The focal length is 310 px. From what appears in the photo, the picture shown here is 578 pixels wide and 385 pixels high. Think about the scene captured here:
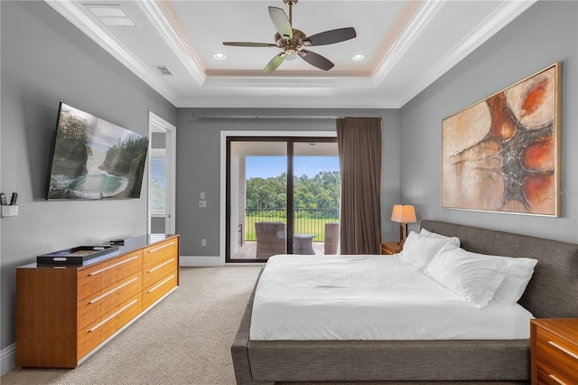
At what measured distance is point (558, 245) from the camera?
202cm

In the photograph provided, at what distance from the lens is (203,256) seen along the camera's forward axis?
17.8ft

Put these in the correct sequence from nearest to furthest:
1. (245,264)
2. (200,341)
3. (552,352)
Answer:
(552,352) < (200,341) < (245,264)

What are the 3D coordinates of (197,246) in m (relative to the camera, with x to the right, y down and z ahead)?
(-1.61, 0.95, 5.43)

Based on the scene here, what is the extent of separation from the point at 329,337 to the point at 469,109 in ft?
8.85

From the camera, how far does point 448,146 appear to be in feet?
11.8

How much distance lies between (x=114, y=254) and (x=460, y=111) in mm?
3778

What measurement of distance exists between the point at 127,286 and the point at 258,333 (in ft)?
5.37

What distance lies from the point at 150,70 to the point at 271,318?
3.64 metres

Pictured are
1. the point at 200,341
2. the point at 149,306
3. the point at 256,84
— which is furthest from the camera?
the point at 256,84

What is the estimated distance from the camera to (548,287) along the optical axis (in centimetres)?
204

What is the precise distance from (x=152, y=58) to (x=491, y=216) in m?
4.07

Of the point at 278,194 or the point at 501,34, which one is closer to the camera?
the point at 501,34

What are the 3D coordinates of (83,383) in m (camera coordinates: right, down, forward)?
(-1.40, 1.30, 2.11)

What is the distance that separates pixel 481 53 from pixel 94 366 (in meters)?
4.37

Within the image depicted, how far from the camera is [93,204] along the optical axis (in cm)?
314

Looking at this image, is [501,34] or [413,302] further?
[501,34]

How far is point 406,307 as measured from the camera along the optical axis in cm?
203

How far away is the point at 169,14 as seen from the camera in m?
3.09

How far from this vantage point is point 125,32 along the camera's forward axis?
314 centimetres

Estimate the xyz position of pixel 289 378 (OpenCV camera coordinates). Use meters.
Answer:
(0.00, 1.16, 1.94)

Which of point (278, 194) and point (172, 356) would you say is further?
point (278, 194)

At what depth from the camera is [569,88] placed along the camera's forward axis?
209 centimetres
